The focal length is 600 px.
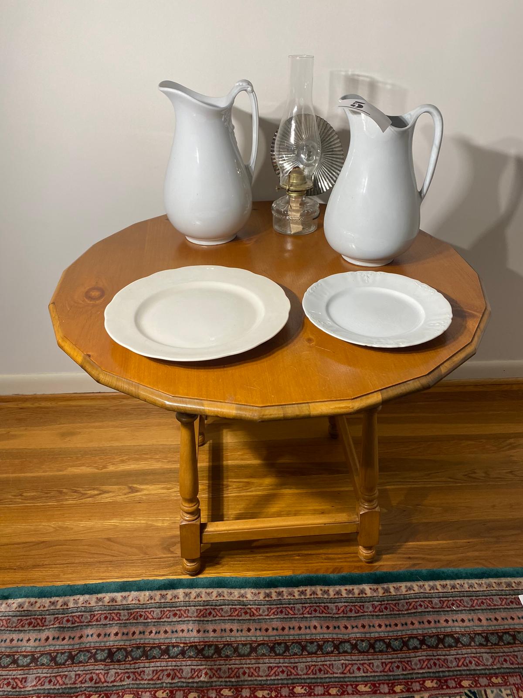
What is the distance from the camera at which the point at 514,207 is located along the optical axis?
170 cm

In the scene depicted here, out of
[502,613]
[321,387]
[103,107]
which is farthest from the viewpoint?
[103,107]

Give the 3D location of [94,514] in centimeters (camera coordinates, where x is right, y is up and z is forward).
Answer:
(-41, -41, 149)

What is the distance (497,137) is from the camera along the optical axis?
1.59 metres

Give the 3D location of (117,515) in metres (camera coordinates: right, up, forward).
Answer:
(-0.36, -0.41, 1.48)

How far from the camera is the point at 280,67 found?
1.46 m

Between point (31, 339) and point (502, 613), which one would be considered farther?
point (31, 339)

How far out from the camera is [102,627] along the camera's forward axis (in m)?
1.21

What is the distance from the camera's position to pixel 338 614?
1236mm

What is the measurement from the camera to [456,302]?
111cm

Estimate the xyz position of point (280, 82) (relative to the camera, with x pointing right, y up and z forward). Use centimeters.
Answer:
(5, 65, 147)

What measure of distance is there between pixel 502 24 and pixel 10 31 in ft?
3.85

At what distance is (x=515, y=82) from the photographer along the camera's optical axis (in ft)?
5.01

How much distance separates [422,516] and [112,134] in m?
1.24

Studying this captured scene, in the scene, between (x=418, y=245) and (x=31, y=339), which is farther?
(x=31, y=339)

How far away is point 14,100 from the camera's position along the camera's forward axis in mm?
1492

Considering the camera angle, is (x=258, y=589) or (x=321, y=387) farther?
(x=258, y=589)

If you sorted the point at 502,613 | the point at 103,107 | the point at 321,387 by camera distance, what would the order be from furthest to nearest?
the point at 103,107, the point at 502,613, the point at 321,387

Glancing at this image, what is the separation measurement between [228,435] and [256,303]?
0.75m

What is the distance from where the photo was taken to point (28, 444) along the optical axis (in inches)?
67.3

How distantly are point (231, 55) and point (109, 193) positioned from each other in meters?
0.48

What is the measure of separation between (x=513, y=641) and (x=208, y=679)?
60 centimetres

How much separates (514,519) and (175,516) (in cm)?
83
